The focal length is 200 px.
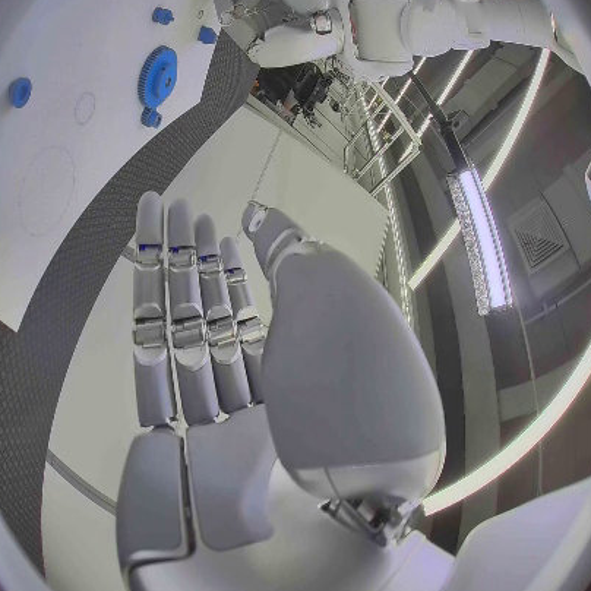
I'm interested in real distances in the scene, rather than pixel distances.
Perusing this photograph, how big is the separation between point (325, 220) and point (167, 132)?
3.695ft

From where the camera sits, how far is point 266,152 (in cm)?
122.3

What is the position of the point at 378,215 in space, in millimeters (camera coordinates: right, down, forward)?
(577, -438, 1268)

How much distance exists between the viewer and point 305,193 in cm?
125.2

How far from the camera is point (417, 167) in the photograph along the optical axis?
262.2 cm

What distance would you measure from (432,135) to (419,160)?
510 mm

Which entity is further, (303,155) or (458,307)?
(458,307)

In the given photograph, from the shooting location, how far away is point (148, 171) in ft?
0.832

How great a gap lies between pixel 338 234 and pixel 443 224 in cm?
193.4

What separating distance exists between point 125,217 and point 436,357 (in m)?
2.686

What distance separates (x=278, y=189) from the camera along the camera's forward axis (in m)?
1.256

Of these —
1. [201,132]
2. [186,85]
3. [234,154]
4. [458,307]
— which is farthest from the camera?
[458,307]

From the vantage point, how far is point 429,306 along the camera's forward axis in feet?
7.160

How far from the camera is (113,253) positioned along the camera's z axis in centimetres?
24.5

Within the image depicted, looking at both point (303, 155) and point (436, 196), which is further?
point (436, 196)

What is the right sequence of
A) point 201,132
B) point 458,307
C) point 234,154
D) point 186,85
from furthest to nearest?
point 458,307 → point 234,154 → point 201,132 → point 186,85

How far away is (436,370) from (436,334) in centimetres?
35.3

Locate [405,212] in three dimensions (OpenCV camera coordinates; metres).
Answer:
(1.678, -0.983, 2.635)

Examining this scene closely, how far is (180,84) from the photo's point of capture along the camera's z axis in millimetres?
195

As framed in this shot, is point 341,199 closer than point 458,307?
Yes

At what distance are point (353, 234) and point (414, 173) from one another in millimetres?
2401

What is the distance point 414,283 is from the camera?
160.9cm

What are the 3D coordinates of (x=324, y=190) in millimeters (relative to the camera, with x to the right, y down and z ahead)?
(194, -557, 1244)
